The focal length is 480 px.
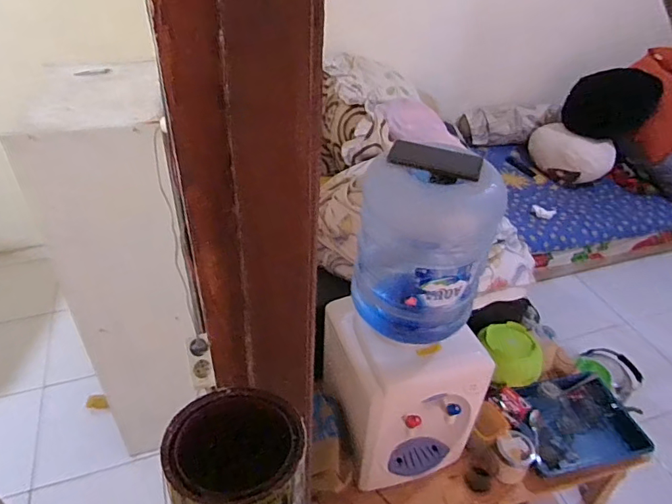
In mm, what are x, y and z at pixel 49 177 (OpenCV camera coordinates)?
(-601, -155, 973)

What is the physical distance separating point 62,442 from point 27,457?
0.120 m

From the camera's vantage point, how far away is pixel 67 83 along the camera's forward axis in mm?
1078

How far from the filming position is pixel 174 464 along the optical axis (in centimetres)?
33.7

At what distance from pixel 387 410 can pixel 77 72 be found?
43.89 inches

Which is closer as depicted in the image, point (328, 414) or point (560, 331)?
point (328, 414)

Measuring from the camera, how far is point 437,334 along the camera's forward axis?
1087mm

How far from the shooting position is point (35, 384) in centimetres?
185.6

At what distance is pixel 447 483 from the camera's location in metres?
1.307

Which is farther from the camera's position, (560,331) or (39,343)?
(560,331)

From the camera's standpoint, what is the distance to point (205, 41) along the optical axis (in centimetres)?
32.0

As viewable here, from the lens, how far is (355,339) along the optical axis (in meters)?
1.140

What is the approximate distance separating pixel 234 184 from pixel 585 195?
2602 mm

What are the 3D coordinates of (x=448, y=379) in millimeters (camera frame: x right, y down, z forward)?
(260, 294, 1134)

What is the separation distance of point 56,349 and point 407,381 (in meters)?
1.566

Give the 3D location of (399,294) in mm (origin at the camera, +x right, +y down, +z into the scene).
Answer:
(125, 83, 953)

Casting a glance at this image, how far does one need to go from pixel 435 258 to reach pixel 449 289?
68mm

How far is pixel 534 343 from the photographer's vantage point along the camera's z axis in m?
1.568

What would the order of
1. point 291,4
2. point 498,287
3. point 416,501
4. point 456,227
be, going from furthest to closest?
point 498,287 > point 416,501 > point 456,227 > point 291,4

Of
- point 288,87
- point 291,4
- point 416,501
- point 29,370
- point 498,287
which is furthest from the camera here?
point 29,370

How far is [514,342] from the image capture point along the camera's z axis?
1569 mm

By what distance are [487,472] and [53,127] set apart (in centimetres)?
133.1

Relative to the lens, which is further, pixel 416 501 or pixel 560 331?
pixel 560 331
